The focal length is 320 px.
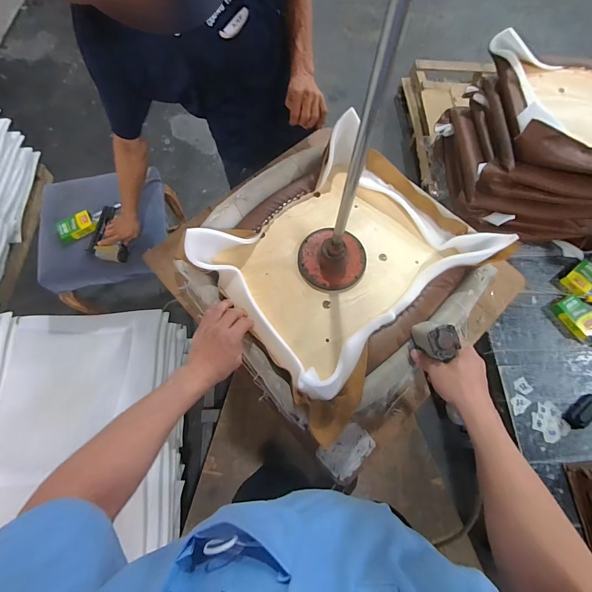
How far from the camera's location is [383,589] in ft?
0.778

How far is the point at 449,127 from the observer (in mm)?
1169

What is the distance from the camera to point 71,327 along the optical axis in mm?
1308

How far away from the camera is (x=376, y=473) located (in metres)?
1.296

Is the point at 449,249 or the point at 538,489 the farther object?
the point at 449,249

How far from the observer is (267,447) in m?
1.284

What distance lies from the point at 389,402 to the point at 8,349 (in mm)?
1397

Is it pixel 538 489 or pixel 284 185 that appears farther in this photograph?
pixel 284 185

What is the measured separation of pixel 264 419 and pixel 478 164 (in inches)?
47.08

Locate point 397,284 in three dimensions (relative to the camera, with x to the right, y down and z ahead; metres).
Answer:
(0.219, -0.024, 0.693)

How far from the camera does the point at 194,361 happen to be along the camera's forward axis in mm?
545

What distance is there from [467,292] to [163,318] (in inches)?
43.28

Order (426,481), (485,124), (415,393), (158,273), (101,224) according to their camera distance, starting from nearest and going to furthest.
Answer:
(415,393)
(158,273)
(485,124)
(101,224)
(426,481)

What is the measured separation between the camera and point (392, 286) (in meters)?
0.692

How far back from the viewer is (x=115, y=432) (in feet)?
1.348

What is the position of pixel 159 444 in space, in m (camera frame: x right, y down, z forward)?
(-0.189, 0.205, 0.448)

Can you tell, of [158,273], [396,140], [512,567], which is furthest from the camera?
[396,140]

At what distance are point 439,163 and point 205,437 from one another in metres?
1.538

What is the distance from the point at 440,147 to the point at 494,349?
2.566ft

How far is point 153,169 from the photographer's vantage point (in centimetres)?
130.6

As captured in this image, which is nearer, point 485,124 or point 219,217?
point 219,217

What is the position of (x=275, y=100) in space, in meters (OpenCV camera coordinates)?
(-0.054, -0.509, 0.843)

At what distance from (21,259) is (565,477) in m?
2.627
